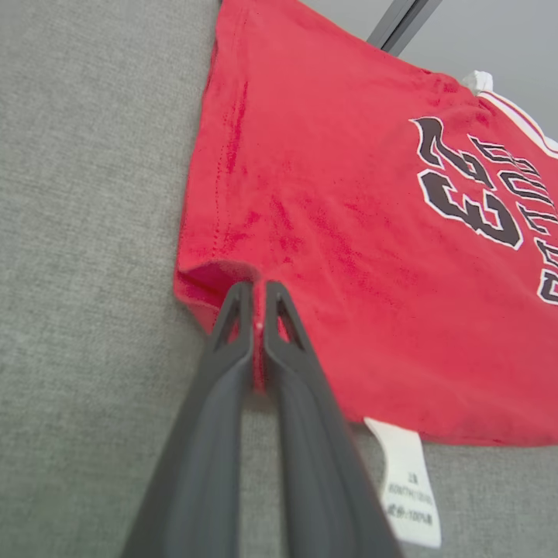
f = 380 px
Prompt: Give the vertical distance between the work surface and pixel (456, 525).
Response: 0 mm

